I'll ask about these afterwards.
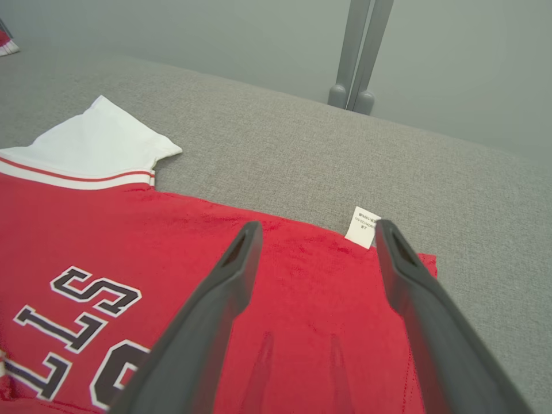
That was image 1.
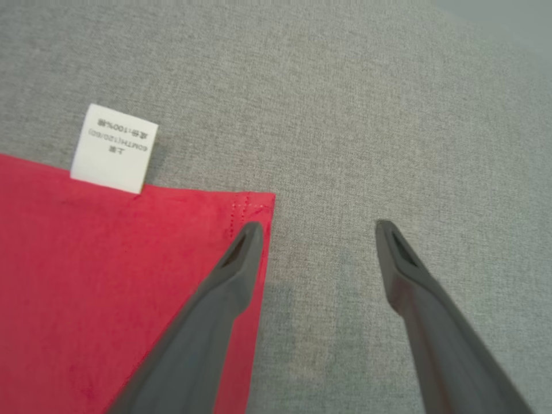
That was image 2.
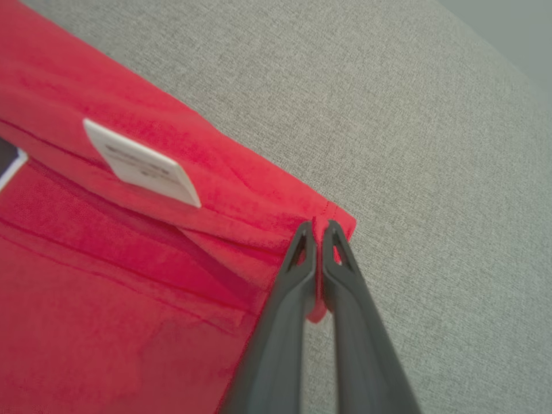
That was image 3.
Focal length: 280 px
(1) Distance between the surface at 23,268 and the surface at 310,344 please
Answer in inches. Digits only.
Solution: 5.1
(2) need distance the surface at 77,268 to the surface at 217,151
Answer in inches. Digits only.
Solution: 3.0
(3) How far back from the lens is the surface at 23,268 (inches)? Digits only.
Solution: 4.8
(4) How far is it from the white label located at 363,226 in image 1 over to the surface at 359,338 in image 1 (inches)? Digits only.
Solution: 3.6
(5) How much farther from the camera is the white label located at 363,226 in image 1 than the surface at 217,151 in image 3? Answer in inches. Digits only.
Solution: 4.2
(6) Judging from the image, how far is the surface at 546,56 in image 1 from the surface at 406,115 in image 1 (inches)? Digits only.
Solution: 10.8
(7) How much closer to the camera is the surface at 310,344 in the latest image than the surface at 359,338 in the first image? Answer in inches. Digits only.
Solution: 2.6
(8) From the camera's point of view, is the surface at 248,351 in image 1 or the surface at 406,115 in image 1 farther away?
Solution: surface at 406,115 in image 1
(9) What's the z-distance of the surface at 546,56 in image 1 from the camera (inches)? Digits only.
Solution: 17.8
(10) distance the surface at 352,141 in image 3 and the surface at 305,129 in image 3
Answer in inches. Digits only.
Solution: 1.3
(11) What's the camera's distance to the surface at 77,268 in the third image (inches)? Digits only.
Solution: 5.0
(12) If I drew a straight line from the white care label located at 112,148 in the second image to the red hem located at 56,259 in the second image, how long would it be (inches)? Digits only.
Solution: 2.0
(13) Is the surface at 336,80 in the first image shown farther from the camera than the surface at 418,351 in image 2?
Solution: yes
